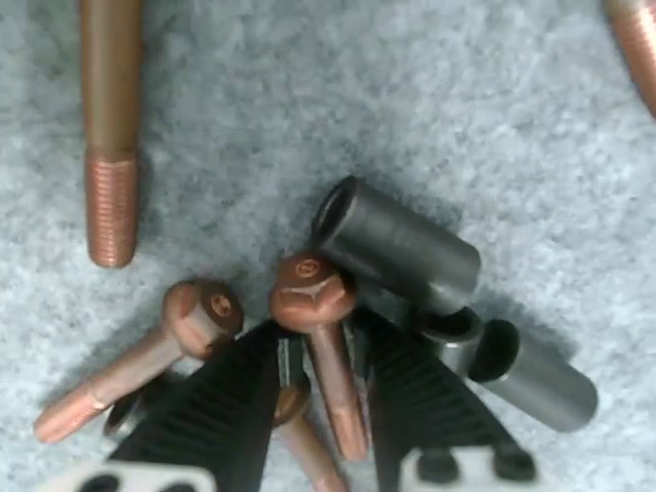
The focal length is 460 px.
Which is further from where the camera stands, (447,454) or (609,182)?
(609,182)

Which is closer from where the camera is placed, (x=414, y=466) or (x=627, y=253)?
(x=414, y=466)

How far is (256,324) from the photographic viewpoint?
5.04 inches

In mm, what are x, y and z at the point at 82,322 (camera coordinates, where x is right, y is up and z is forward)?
(-61, -21, 121)

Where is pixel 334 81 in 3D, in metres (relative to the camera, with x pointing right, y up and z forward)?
(0.003, 0.032, 0.093)

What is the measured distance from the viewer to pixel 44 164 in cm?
9.7

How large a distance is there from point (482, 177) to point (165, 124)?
7.1 centimetres

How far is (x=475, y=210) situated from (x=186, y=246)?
0.07 meters

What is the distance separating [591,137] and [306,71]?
0.07 m

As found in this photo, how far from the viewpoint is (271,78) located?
0.09 metres

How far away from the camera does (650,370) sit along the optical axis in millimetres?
146

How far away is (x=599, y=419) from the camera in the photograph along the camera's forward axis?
158mm

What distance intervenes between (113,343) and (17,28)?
0.258ft

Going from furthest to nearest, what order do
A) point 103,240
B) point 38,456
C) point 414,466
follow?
point 38,456, point 103,240, point 414,466

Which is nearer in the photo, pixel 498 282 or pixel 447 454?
pixel 447 454

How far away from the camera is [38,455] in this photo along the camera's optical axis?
0.15m

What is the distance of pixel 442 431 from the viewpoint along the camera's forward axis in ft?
0.27

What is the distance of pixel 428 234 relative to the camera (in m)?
0.10

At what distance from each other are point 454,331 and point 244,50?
0.08m

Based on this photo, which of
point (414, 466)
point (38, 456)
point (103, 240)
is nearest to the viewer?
point (414, 466)

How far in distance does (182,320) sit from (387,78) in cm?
6.8

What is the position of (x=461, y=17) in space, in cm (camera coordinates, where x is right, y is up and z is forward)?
(2.7, 4.2, 8.9)

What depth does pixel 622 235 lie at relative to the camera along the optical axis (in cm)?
11.8
